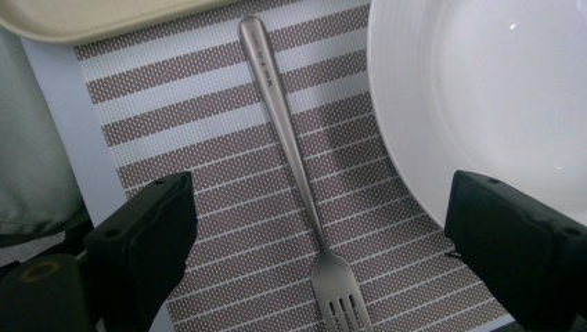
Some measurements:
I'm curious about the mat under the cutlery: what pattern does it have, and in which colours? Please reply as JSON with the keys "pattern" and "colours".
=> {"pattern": "stripes", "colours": ["brown", "white"]}
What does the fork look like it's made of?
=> It looks like it's made of metal.
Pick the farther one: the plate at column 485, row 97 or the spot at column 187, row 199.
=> The plate at column 485, row 97 is deeper.
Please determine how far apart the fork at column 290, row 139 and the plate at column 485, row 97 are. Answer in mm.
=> ~110mm
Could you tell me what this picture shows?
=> A fork lies on a striped mat beside a round white dish, with part of a beige tray-like item at the top and the gripper's dark fingers at either side.
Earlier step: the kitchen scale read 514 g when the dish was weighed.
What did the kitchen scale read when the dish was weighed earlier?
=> 514 g
